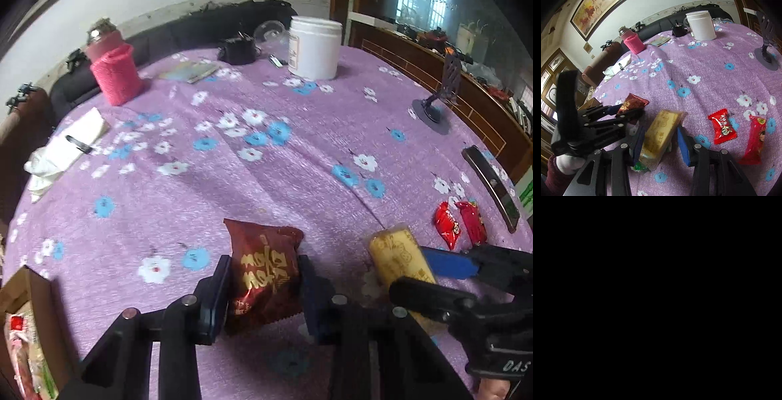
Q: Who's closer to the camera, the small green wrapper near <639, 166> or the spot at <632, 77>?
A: the small green wrapper near <639, 166>
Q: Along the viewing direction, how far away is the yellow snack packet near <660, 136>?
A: about 0.110 meters
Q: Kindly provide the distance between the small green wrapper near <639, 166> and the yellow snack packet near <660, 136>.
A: about 0.051 meters
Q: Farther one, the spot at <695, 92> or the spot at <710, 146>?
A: the spot at <695, 92>
